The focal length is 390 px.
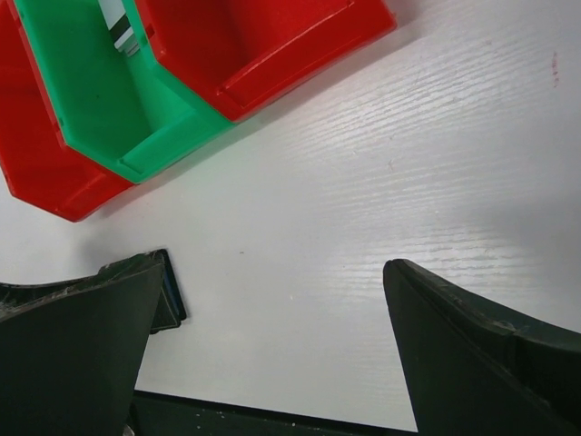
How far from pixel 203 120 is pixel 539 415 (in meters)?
0.25

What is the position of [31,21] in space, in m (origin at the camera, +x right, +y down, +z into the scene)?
(-0.199, -0.151, 0.290)

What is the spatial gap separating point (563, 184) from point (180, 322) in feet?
1.07

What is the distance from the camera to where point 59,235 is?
479mm

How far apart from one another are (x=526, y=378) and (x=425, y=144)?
186 millimetres

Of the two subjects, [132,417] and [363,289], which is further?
[132,417]

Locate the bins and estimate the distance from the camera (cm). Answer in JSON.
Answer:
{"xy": [159, 150], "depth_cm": 29.9}

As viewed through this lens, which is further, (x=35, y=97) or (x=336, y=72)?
(x=35, y=97)

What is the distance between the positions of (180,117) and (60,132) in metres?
0.10

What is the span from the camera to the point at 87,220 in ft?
1.44

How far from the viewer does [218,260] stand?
0.34 m

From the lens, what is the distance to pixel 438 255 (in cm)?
24.4

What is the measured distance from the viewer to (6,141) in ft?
1.18

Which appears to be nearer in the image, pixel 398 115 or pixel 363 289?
pixel 398 115

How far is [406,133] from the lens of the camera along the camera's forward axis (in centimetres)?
23.9

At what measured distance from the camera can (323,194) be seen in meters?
0.28

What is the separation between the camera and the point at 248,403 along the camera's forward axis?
1.179 ft

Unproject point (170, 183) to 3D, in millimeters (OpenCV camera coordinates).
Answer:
(-110, -31, 355)
